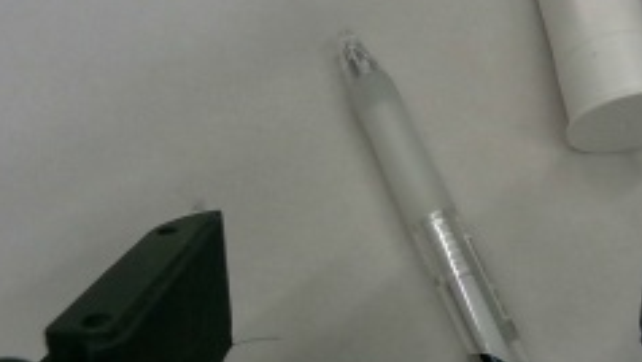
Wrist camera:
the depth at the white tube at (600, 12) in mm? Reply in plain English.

Somewhere near 135 mm.

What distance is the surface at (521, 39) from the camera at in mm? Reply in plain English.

Looks like 160 mm.

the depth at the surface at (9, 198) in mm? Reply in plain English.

It's 138 mm away.

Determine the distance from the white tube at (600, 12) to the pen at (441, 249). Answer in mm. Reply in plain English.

69 mm or so.

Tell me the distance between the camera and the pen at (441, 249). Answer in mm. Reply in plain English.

Close to 132 mm.

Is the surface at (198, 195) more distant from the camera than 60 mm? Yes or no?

yes

